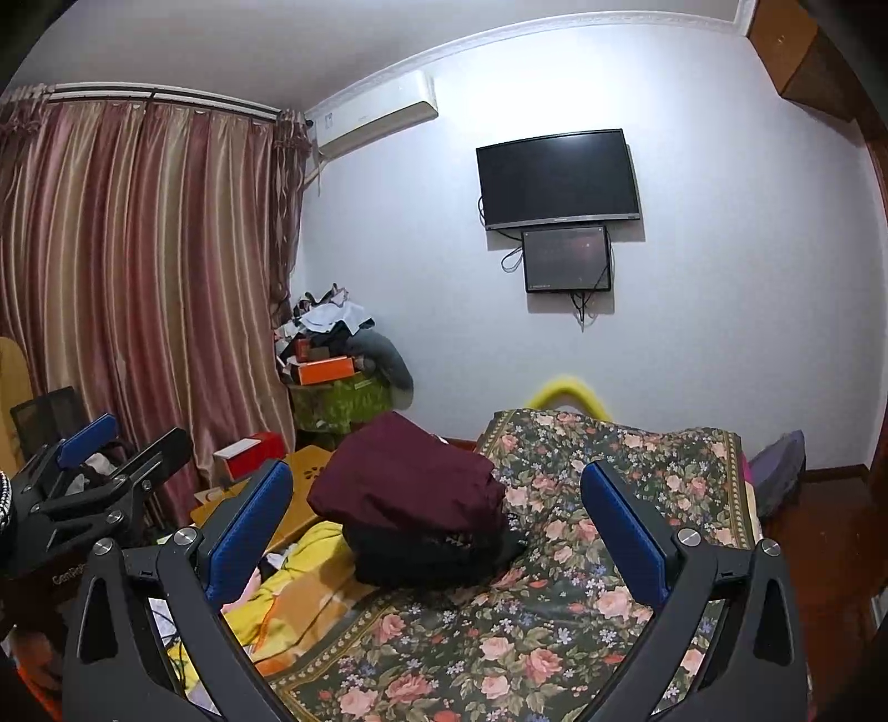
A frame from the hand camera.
Claim one: the maroon garment at pixel (393,475) is bigger than the television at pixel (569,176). Claim two: the television is bigger than the maroon garment at pixel (393,475). Which claim is false, claim two or claim one?
Answer:
Claim one
If someone subtracted the length of the television from the length of the maroon garment at pixel (393,475) and got a positive number, did they make an error?
Answer:
Yes
